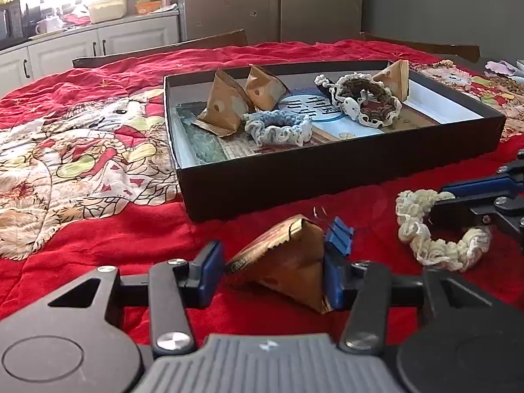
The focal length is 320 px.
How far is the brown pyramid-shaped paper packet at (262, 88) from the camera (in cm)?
35.4
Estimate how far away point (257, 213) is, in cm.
21.2
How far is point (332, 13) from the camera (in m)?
1.483
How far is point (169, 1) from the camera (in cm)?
164.6
